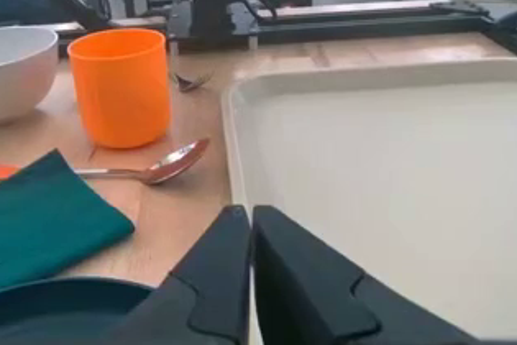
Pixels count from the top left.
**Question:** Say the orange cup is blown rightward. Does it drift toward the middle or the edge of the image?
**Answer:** the middle

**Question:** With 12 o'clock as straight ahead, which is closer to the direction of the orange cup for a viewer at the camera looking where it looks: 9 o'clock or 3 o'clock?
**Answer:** 9 o'clock

